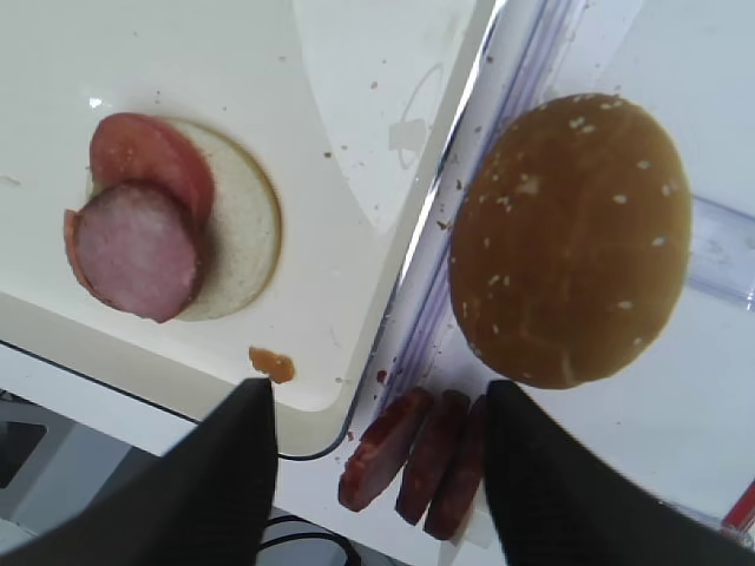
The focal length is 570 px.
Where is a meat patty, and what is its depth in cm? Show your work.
Pixel: (132, 242)
Edges: (104, 192), (171, 316)
Apparent size = √((171 − 104)² + (316 − 192)²) = 141 px
Physical size ≈ 5.7 cm
Distance = focal length × physical size / apparent size = 570 × 5.7 / 141 = 23.0 cm
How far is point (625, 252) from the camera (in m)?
0.139
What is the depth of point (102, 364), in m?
0.289
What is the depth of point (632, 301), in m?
0.141
